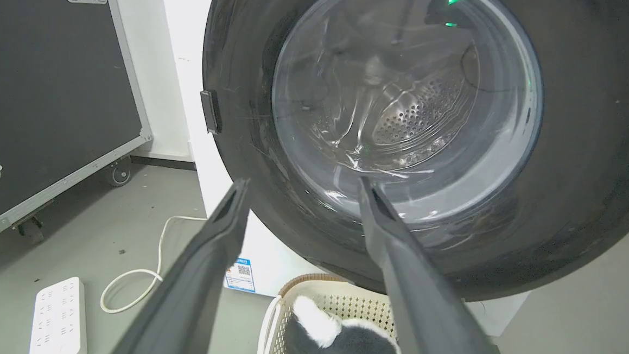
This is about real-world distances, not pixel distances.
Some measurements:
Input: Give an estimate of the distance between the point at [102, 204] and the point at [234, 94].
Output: The distance is about 970 mm.
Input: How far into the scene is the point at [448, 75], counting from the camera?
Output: Close to 348 mm.
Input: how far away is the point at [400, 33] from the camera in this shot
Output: Maybe 330 mm.
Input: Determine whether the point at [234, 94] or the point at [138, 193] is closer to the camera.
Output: The point at [234, 94] sits closer.
